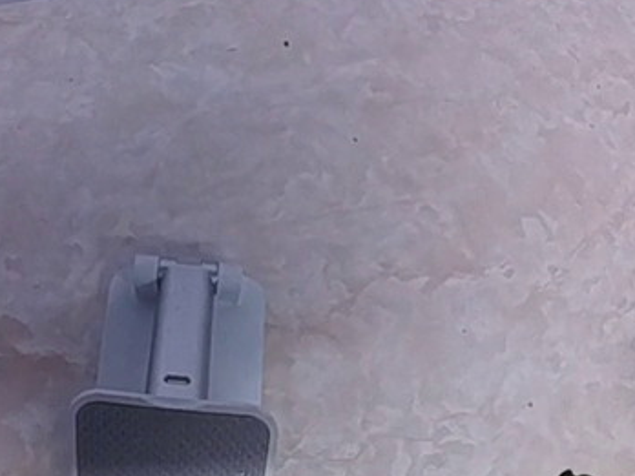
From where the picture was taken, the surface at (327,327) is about 28 cm away.
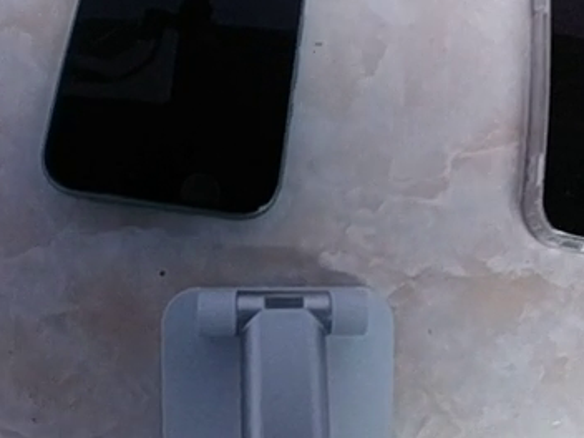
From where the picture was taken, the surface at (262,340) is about 14 cm away.
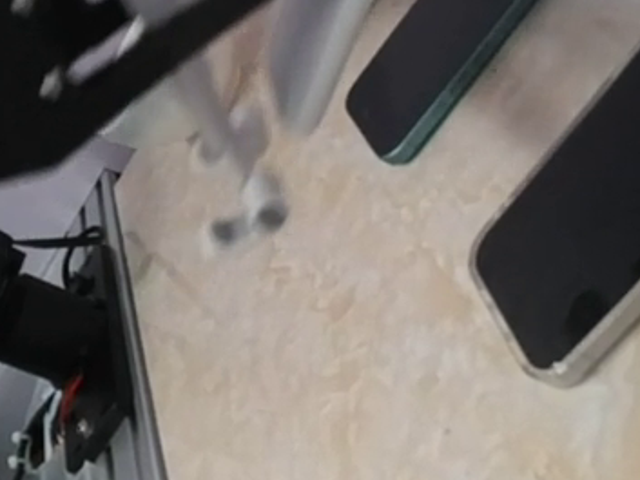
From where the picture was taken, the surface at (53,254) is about 81 cm away.
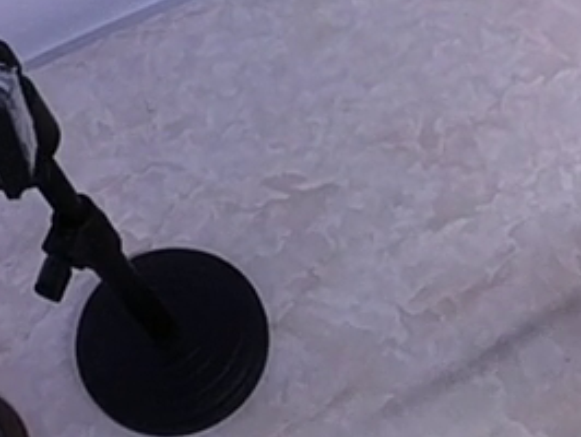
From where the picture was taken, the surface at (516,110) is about 50 cm away.
